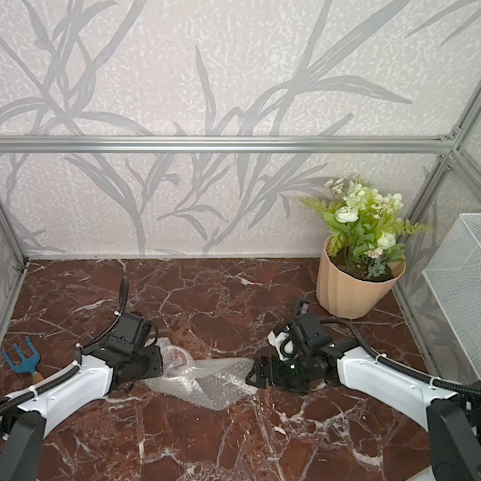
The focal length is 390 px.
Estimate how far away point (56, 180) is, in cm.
105.9
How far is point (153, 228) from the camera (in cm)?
119.2
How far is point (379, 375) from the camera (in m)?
0.571
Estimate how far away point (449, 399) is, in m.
0.484
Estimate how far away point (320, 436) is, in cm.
87.7
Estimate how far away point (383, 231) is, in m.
0.862
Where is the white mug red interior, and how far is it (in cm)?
(176, 359), 91.8 cm
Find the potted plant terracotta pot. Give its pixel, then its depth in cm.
(362, 256), 103.5 cm
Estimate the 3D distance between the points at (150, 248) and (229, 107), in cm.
49.8
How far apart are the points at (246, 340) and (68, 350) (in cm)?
47.1
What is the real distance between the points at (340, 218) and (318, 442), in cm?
51.4
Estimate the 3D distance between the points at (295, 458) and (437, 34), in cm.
93.6
